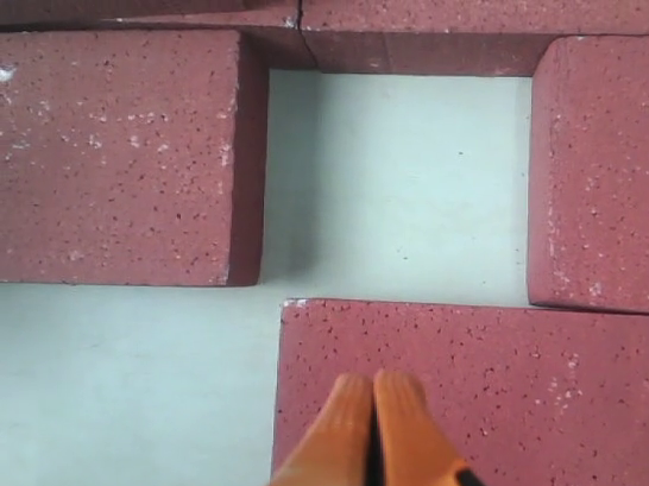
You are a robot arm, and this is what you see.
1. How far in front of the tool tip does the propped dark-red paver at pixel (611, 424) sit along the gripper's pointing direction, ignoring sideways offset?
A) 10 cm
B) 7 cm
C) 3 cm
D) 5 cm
A
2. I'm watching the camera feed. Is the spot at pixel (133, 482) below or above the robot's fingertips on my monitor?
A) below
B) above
A
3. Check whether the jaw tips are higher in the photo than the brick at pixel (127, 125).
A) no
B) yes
A
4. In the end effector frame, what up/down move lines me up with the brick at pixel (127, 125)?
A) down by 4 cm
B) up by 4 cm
B
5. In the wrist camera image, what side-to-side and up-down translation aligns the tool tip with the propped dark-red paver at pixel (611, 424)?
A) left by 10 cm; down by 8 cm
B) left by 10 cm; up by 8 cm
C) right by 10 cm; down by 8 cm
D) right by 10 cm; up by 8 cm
C
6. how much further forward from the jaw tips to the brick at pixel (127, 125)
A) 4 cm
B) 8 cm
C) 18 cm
C
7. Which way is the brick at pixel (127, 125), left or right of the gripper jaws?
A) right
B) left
B
